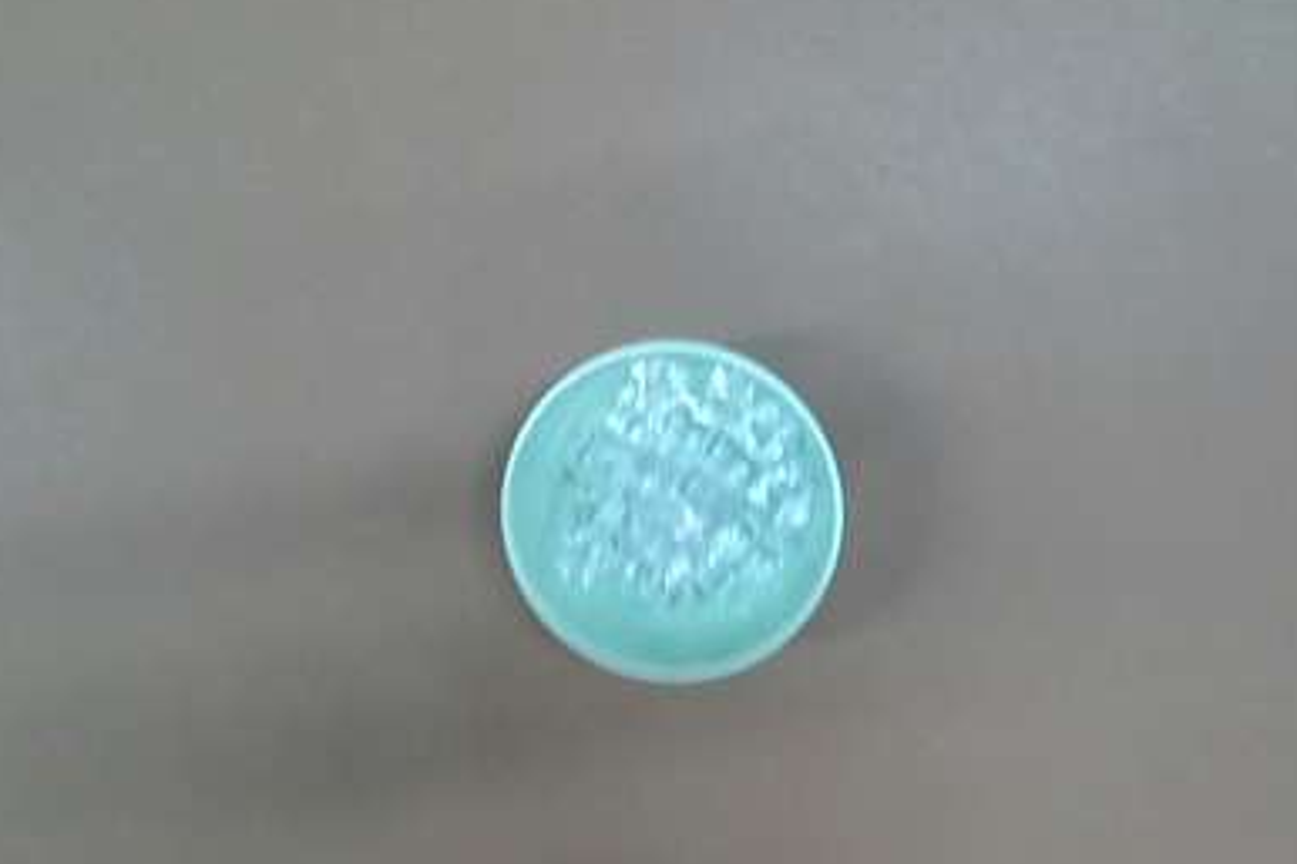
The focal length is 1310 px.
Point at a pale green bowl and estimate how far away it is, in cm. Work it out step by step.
Position in the image: (703, 637)
Edge pixels: (502, 511), (841, 511)
Size in pixels = 841 - 502 = 339 px
True size ≈ 13.4 cm
Distance from the camera = focal length · true size / size in pixels = 1310 · 13.4 / 339 = 51.8 cm
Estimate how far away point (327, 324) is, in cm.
54.4
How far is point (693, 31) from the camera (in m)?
0.516
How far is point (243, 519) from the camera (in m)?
0.564
